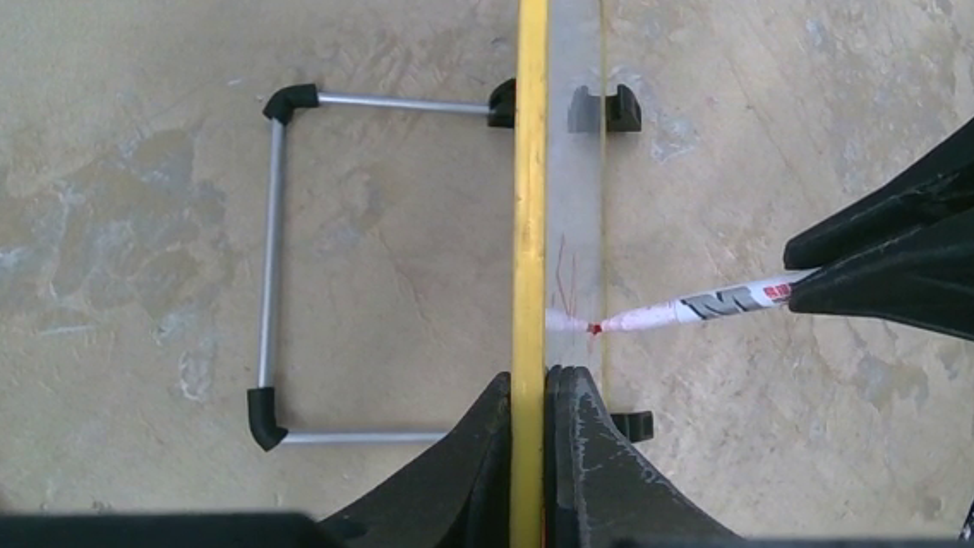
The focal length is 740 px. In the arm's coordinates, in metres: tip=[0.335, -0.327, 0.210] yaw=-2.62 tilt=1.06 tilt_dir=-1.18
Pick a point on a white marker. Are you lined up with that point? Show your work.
White marker: pixel (762, 295)
Spot straight below the gripper: (465, 396)
Gap right in the picture ≈ 0.089 m
Gap up in the picture ≈ 0.032 m
Picture right, in the arm's axes = (cos(yaw), sin(yaw)) = (cos(-2.62), sin(-2.62)) = (-0.867, -0.498)
Picture up, in the arm's axes = (-sin(yaw), cos(yaw)) = (0.498, -0.867)
Move = gap right × picture right + gap up × picture up = 0.089 × (-0.867, -0.498) + 0.032 × (0.498, -0.867) = (-0.061, -0.072) m
Target = tip + move = (0.335, -0.327) + (-0.061, -0.072) = (0.274, -0.399) m
Length of the move = √((-0.061)² + (-0.072)²) = 0.094 m
Lined up (within 0.02 m)? 0.094 ≥ 0.02, so no
